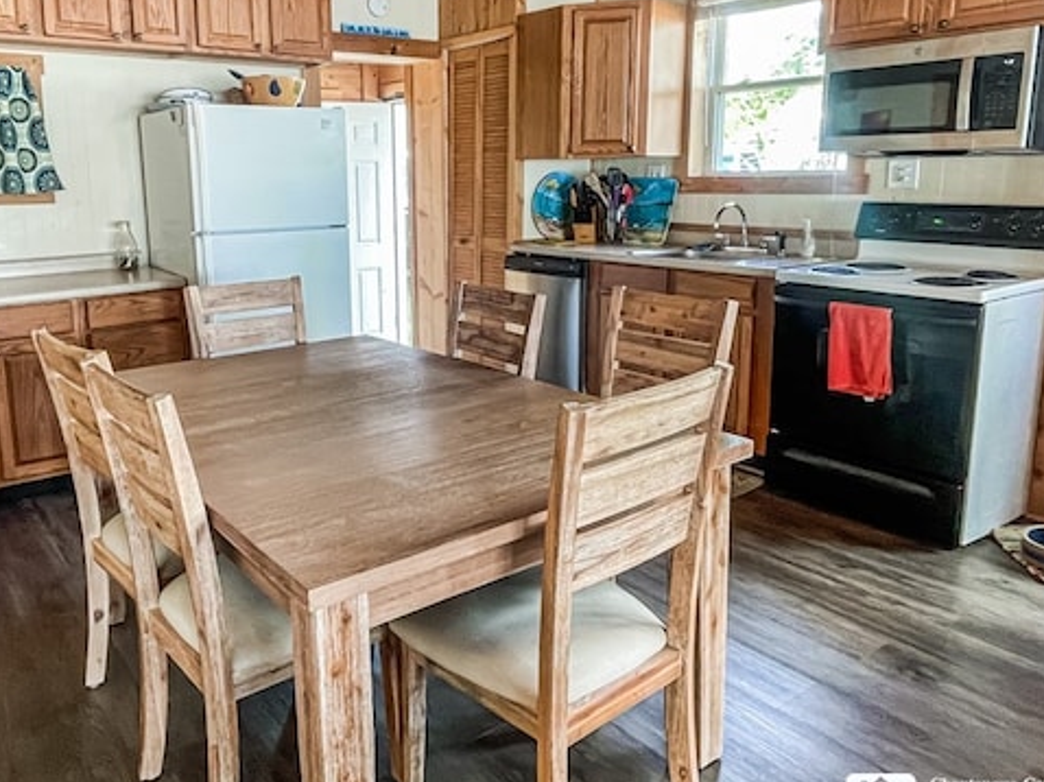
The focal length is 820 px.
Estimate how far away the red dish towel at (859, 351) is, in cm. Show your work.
Edge pixels: (864, 304), (864, 400)
Physical size ≈ 34.0 cm
Apparent size = 400 − 304 = 96 px
Depth = focal length × physical size ÷ apparent size = 820 × 34.0 ÷ 96 = 290.4 cm
